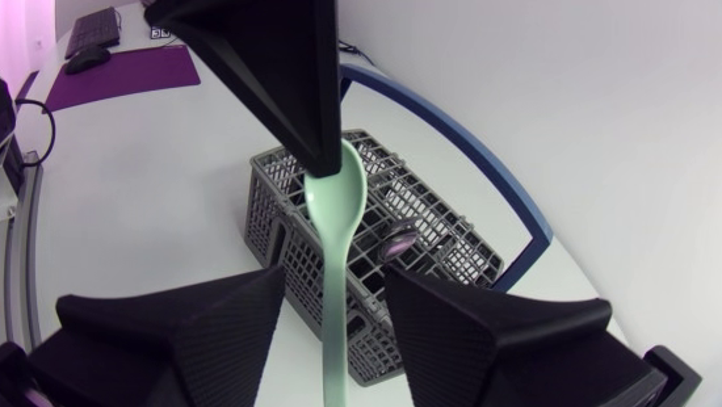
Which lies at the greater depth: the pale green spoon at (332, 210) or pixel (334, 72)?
the pale green spoon at (332, 210)

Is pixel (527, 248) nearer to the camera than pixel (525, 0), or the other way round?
pixel (527, 248)

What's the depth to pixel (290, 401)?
22.2 cm

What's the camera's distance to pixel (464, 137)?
18.0 cm

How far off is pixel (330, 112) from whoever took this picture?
9.3 cm

